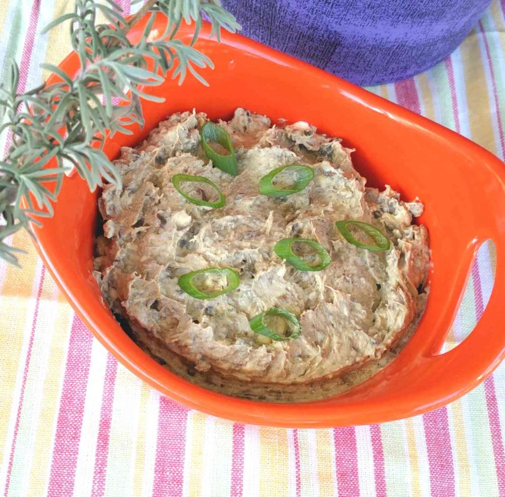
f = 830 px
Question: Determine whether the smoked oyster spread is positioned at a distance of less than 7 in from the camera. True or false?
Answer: false

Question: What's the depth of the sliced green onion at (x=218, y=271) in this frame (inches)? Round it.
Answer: 11 in

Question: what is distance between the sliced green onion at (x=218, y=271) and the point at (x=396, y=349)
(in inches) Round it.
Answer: 3 in

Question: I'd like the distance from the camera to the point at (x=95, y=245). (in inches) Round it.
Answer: 11 in

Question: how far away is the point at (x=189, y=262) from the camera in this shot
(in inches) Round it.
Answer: 11 in

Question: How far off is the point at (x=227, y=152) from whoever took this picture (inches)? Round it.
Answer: 12 in

